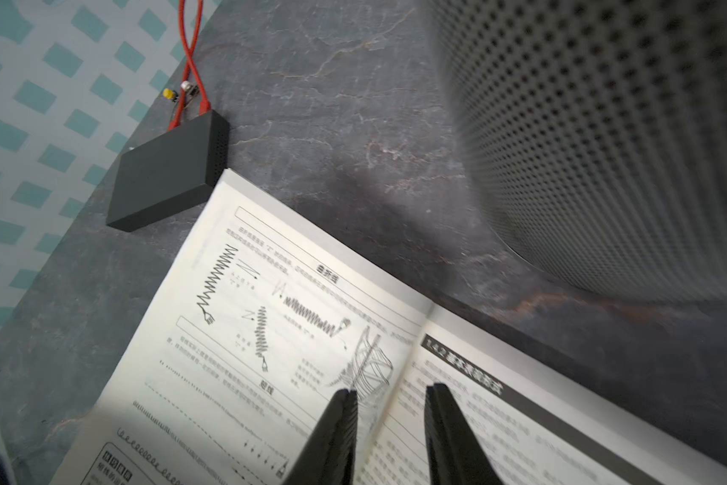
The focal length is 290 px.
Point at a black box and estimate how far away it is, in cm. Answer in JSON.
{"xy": [169, 172], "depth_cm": 33.4}
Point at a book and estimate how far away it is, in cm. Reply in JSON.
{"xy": [276, 321], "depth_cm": 18.2}
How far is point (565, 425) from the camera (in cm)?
16.2
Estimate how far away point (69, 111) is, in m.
0.42
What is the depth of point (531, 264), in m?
0.20
